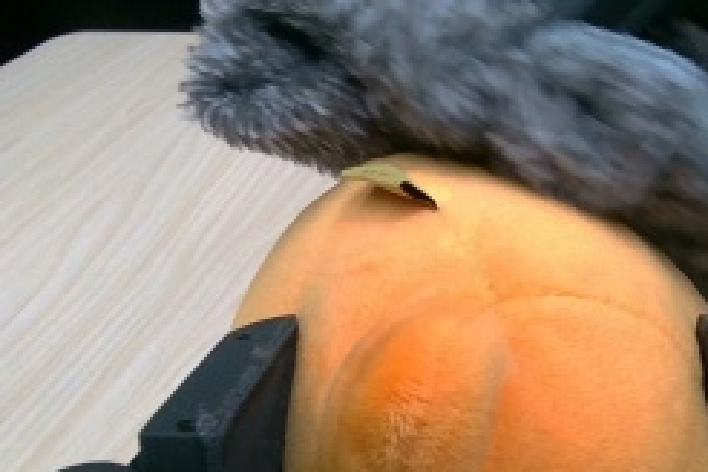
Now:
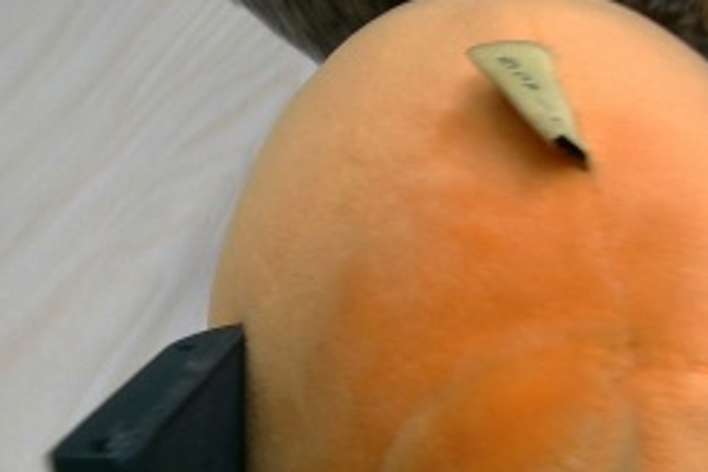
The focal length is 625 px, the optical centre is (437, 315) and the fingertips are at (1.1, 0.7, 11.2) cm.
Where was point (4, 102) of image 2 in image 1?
[80, 271]
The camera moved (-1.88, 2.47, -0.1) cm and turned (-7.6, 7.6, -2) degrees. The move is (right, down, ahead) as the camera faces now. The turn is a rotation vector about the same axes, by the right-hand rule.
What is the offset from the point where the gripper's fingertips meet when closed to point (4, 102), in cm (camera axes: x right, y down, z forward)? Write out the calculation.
In image 1: (80, 271)
Lens distortion: small
Corrected for the turn = (80, 271) rotated by (7.6, -7.6, 2) degrees = (-46, 163)
Disparity in y = 163 - 102 = 61 px
Pixels from centre = 163 - 315 = -152 px
Depth = (focal length · move down - pixels from centre · move ahead) / disparity = (625 · 2.47 - (-152) · (-0.1)) / 61 = (1543.75 - 15.2) / 61 = 1528.55 / 61 = 25.1 cm
Right of the camera ≈ -17.6 cm
Down from the camera ≈ -8.7 cm
From the fingertips = (right, down, depth) - fingertips = (-17.6, -8.7, 25.1) - (1.1, 0.7, 11.2) = (-18.7, -9.4, 13.9) cm
Would the fingertips close on that exact spot? no
